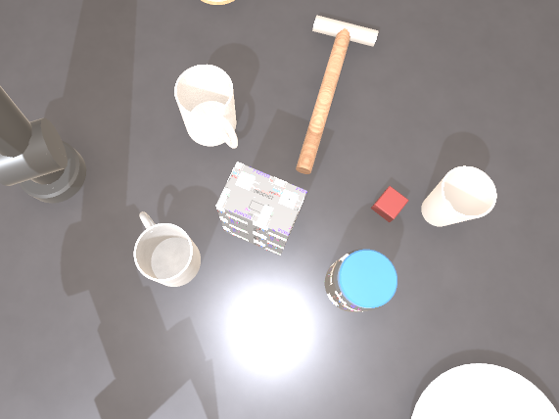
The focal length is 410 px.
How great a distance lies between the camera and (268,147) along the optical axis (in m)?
0.684

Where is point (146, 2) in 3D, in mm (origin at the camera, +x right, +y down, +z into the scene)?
(-246, -381, 745)

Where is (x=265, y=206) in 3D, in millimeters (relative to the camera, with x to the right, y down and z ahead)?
(-18, -4, 498)

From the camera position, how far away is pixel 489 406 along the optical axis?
0.597 meters

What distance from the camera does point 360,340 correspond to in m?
0.613

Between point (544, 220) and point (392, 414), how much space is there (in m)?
0.381

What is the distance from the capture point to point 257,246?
64.0 centimetres

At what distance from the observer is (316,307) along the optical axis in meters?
0.621

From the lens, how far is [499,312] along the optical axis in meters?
0.636

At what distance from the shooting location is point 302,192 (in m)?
0.506

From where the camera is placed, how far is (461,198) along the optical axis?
64.5 cm

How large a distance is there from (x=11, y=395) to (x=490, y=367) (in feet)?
2.205

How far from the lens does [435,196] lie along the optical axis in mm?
601

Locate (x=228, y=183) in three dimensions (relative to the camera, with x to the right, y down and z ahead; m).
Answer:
(-0.063, -0.032, 0.503)
